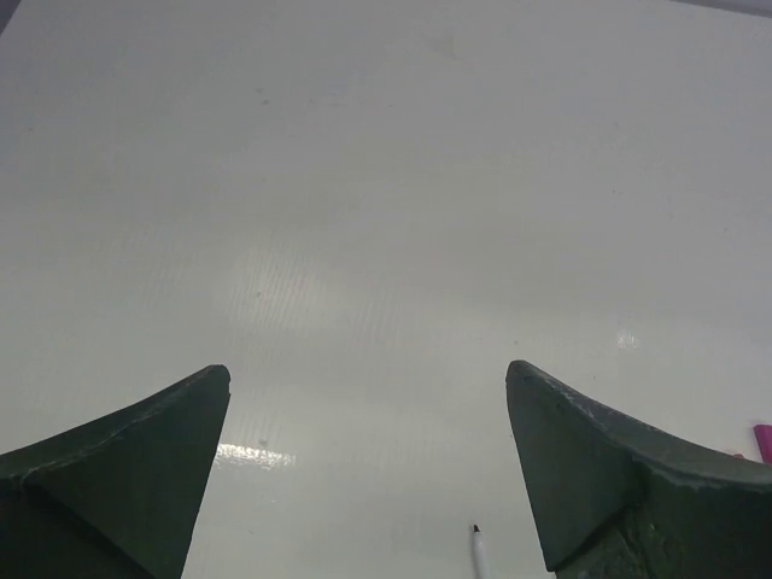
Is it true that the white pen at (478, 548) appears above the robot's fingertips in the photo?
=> no
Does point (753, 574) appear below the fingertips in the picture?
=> yes
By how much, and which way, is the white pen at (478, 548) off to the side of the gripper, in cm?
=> 6 centimeters right
